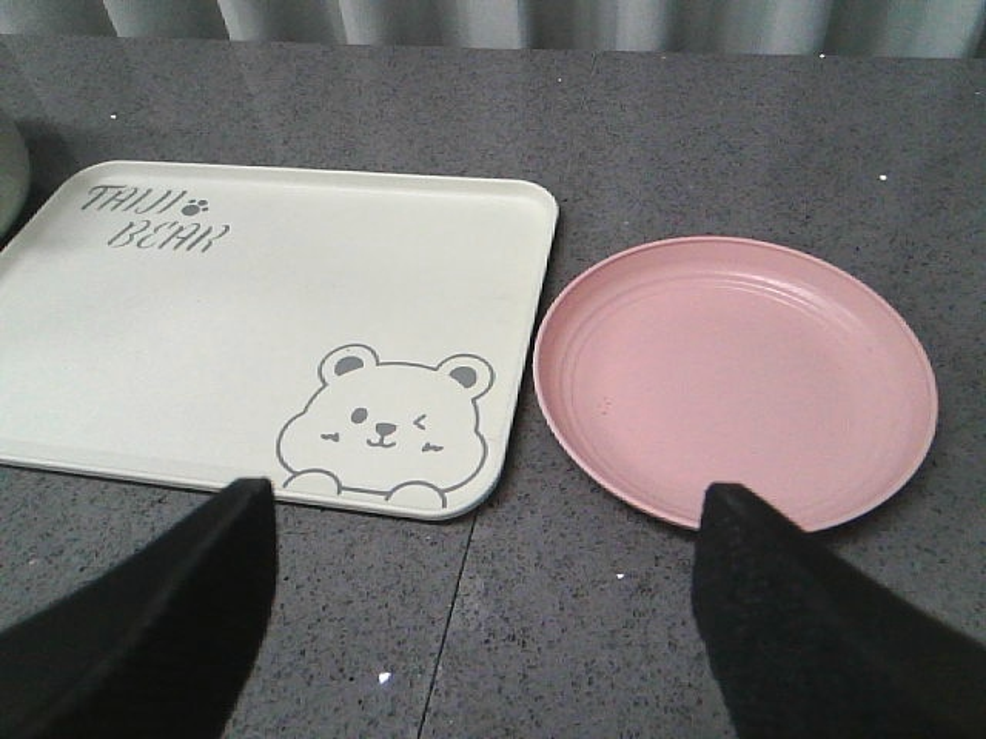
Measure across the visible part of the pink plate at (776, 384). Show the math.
Real span ~ 19.3 cm
Edges: (536, 378), (935, 388)
Span in the image = sqrt((935 - 536)**2 + (388 - 378)**2) = 399 px
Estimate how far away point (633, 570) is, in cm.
35.3
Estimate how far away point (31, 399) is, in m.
0.45
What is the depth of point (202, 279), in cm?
50.7
